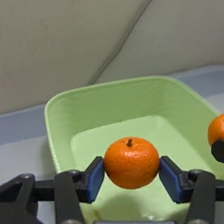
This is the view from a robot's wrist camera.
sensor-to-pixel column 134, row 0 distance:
11 in.
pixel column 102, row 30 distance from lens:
11 in.
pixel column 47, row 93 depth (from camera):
12 in.
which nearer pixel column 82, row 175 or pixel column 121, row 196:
Pixel column 82, row 175.
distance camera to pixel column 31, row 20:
9 in.
